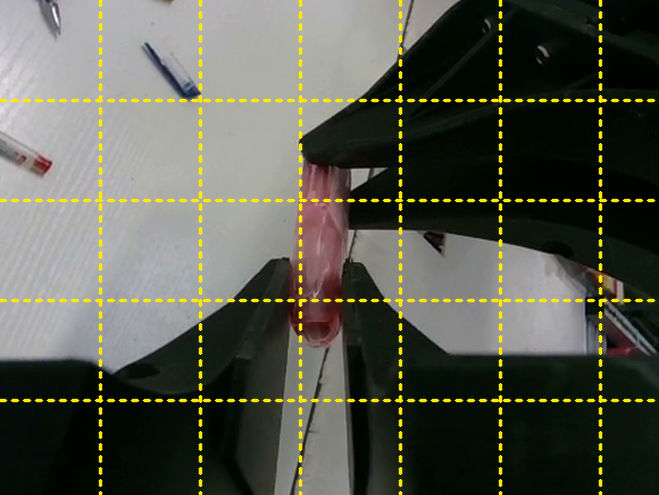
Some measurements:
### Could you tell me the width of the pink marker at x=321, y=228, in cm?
1.4 cm

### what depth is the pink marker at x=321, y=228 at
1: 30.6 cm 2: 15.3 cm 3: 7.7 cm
2

